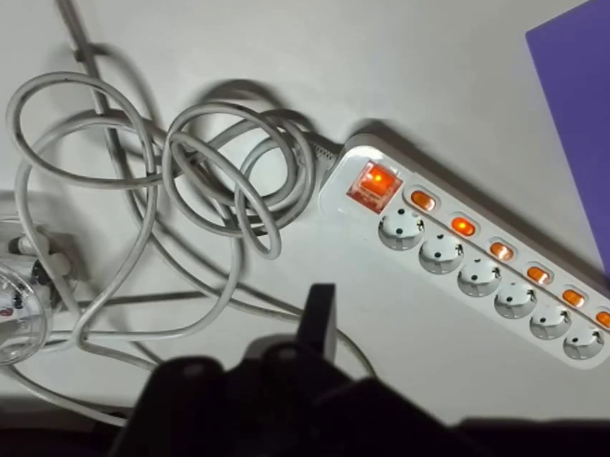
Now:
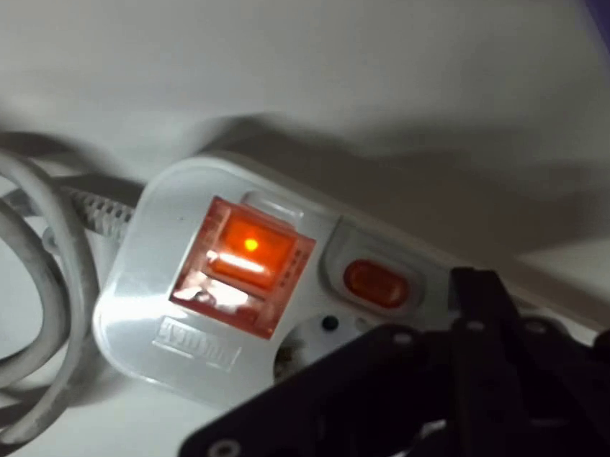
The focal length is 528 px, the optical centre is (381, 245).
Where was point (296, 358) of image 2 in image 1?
[385, 222]
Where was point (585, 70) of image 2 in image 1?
[533, 121]
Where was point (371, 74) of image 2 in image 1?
[437, 108]
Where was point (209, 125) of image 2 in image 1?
[363, 120]
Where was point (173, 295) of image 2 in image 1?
[347, 192]
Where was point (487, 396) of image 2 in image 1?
on the gripper
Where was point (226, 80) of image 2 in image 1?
[375, 102]
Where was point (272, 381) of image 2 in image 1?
[376, 230]
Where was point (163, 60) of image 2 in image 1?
[352, 90]
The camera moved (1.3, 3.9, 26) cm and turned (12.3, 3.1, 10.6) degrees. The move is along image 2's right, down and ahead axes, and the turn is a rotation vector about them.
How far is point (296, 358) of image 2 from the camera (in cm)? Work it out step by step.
In image 1: (385, 222)
Lens distortion: small
Corrected for the turn = (385, 222) rotated by (-12.3, -3.1, -10.6) degrees = (363, 338)
Disparity in x = 363 - 296 = 67 px
Pixels from centre = 363 - 381 = -18 px
Depth = (focal length · move right - pixels from centre · move ahead) / disparity = (528 · 1.3 - (-18) · 26) / 67 = (686.4 - (-468)) / 67 = 1154.4 / 67 = 17.2 cm
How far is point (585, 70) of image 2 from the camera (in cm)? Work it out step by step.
In image 1: (533, 121)
Lens distortion: small
Corrected for the turn = (533, 121) rotated by (-12.3, -3.1, -10.6) degrees = (484, 215)
Disparity in y = 215 - 70 = 145 px
Pixels from centre = 215 - 245 = -30 px
Depth = (focal length · move down - pixels from centre · move ahead) / disparity = (528 · 3.9 - (-30) · 26) / 145 = (2059.2 - (-780)) / 145 = 2839.2 / 145 = 19.6 cm
